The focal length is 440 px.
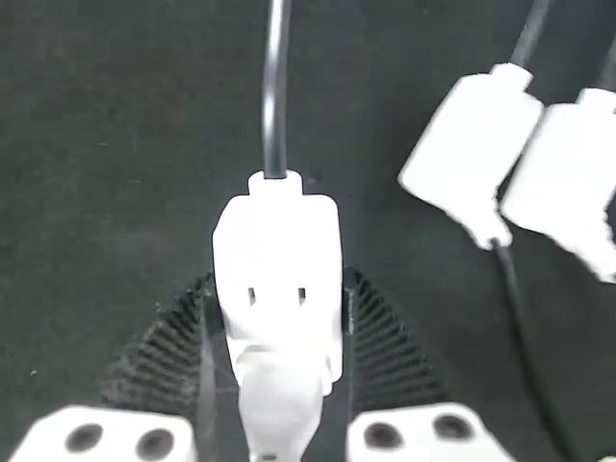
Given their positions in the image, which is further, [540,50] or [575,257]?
[575,257]

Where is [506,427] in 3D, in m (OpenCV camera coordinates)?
(0.100, 0.099, 0.214)

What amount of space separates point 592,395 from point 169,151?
0.22m

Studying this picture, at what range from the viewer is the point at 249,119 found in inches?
6.72

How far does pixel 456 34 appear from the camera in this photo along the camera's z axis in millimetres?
164

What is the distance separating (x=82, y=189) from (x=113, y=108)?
3.6 centimetres

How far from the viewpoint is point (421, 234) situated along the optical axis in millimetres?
184

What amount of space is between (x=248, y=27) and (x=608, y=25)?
0.13m

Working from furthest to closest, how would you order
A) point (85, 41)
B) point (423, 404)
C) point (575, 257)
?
point (575, 257) > point (85, 41) > point (423, 404)

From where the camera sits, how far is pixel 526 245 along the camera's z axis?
185 millimetres

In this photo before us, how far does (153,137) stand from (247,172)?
0.04 m

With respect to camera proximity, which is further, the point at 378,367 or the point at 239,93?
the point at 239,93

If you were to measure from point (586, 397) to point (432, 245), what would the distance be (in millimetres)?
110

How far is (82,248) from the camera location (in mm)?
187

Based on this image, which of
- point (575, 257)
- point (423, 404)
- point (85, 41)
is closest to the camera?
point (423, 404)

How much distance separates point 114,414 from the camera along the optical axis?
0.257 feet

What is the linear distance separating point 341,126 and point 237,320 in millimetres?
92

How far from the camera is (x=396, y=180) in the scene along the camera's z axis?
0.582 feet

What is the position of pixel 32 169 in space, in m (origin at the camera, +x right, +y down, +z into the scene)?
(-0.109, -0.022, 0.177)

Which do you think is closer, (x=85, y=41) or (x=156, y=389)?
(x=156, y=389)

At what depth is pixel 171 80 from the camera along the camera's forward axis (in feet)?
0.55

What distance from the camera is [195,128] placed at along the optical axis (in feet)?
0.56

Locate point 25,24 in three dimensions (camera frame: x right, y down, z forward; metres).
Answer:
(-0.102, -0.074, 0.160)
